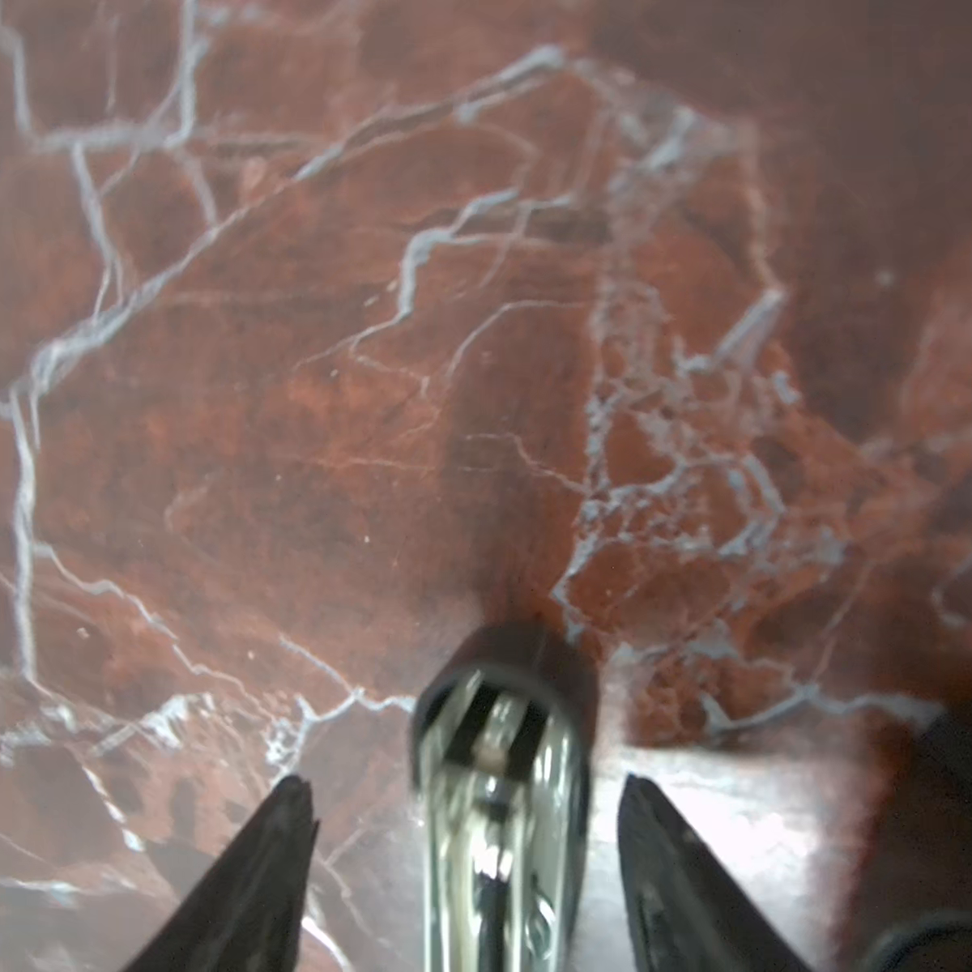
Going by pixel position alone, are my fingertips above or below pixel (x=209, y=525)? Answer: Below.
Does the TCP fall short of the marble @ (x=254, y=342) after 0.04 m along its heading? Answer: Yes.
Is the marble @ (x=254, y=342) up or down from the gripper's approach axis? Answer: Up.
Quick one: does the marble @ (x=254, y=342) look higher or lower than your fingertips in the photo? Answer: Higher.
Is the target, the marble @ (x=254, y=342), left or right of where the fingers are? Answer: left
